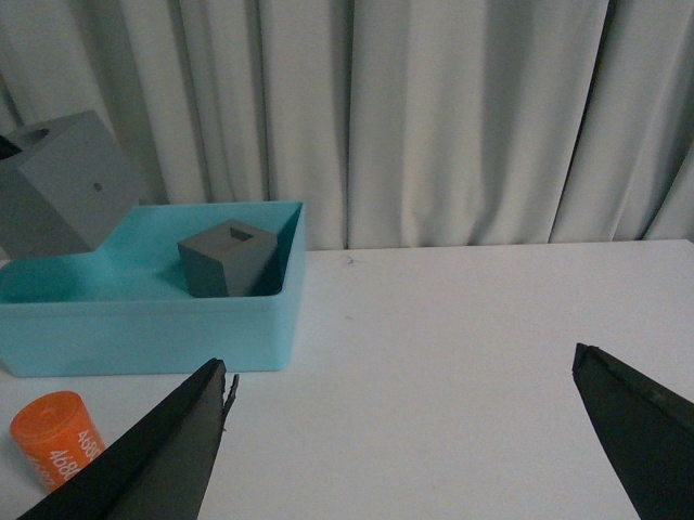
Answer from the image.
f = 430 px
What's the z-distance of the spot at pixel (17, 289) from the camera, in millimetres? Approx. 484 mm.
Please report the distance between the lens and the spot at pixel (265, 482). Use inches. Approx. 14.0 in.
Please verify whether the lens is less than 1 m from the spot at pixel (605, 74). Yes.
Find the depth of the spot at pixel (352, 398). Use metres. Approx. 0.431 m.
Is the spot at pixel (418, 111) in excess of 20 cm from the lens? Yes.
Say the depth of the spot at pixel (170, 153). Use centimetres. Approx. 59.3 cm.
